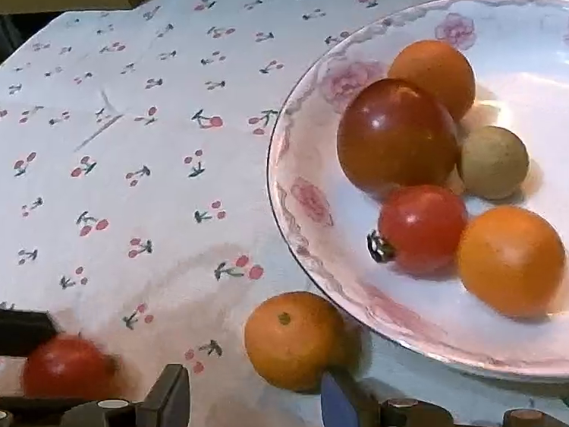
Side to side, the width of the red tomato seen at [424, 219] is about 3 cm.
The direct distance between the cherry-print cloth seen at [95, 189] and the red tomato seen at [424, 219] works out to 16 cm.
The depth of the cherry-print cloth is 26 cm.
